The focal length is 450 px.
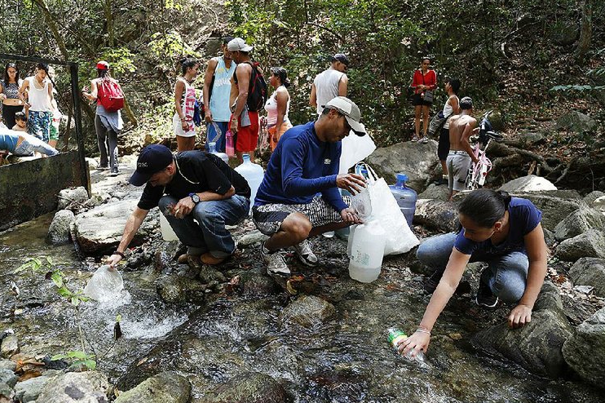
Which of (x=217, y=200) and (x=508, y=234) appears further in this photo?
(x=217, y=200)

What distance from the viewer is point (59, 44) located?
9.91m

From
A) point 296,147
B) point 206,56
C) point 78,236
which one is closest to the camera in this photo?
point 296,147

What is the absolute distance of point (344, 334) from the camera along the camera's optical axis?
119 inches

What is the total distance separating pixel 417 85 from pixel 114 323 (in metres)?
7.40

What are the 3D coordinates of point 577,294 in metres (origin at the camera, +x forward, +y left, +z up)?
(3.60, -2.20, -0.75)

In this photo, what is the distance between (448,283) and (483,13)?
10.4 metres

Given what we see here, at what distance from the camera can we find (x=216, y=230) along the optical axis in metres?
3.61

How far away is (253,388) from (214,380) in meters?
0.38

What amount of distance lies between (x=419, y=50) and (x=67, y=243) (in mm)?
9174

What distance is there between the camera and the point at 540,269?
2768mm

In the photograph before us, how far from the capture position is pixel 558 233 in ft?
15.3

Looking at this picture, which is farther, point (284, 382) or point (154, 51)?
point (154, 51)

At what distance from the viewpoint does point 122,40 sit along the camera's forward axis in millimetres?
13568

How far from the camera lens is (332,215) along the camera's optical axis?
3.66 metres

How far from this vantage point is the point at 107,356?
2.81 metres

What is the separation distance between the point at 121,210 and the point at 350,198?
2.68m

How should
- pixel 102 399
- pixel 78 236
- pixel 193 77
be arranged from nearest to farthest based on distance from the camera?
pixel 102 399 < pixel 78 236 < pixel 193 77

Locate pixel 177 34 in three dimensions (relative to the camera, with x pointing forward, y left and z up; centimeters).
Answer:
(1069, 303, 403)

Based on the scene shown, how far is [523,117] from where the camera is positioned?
987cm

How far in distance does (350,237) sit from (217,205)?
1.23 metres

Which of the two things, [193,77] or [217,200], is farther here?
[193,77]

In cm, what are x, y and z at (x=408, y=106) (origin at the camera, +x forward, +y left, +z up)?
(1009, -239, 215)
